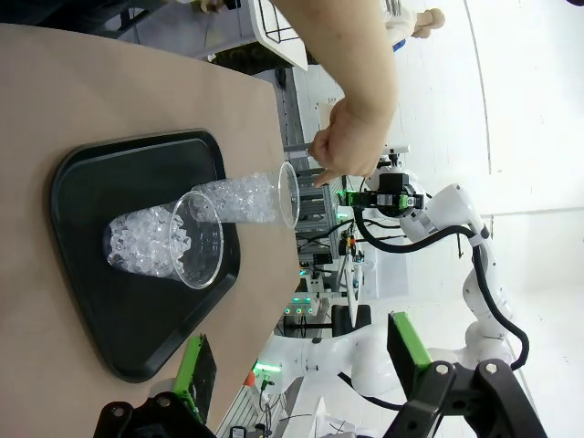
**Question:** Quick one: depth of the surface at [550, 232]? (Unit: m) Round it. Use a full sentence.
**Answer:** The surface at [550, 232] appears at a camera distance of 3.55 m.

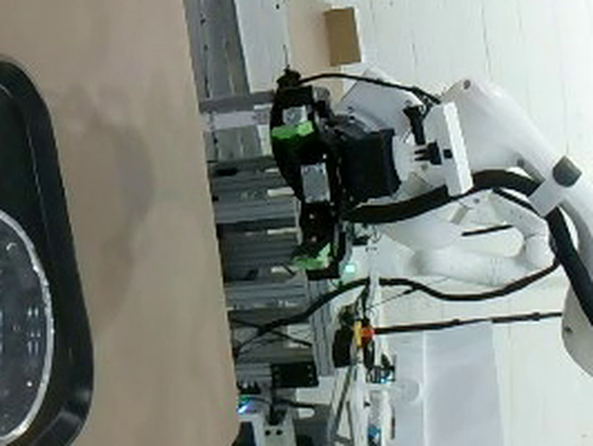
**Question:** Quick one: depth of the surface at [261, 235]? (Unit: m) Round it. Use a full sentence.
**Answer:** The surface at [261, 235] appears at a camera distance of 3.02 m.

